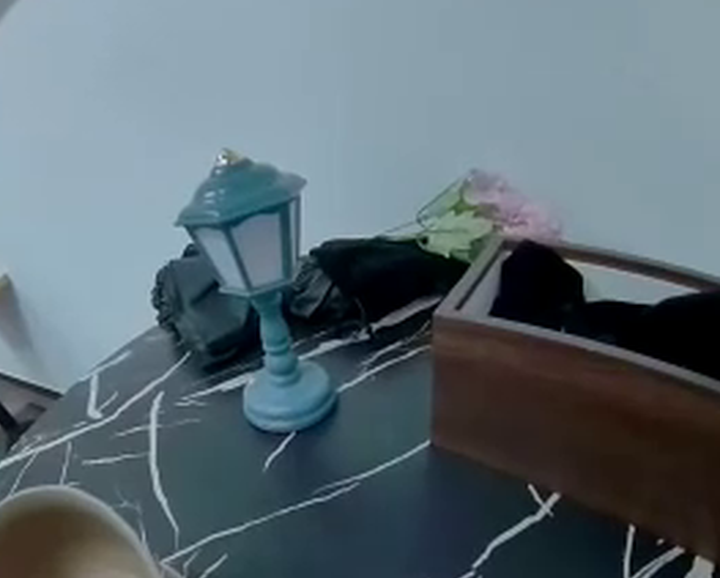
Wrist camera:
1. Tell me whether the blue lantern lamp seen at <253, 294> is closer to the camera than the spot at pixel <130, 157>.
Yes
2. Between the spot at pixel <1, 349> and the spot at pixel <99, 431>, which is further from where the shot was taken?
The spot at pixel <1, 349>
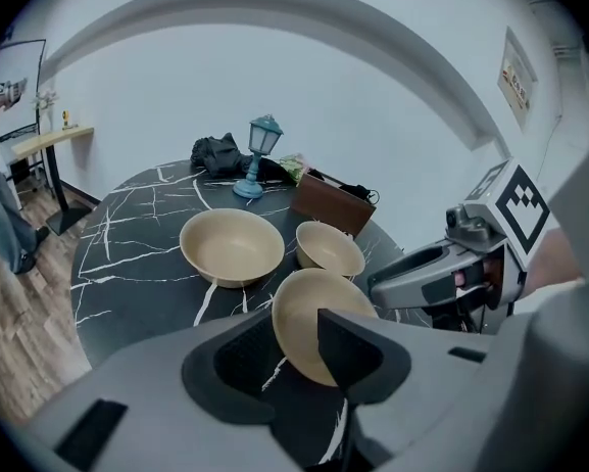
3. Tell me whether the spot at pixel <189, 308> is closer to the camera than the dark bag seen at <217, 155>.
Yes
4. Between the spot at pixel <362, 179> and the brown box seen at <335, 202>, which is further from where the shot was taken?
The spot at pixel <362, 179>
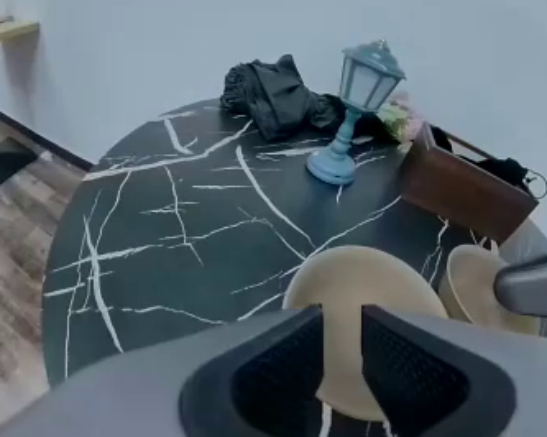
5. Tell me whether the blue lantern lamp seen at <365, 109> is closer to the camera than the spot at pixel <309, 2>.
Yes
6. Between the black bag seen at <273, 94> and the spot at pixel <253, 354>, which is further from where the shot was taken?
The black bag seen at <273, 94>
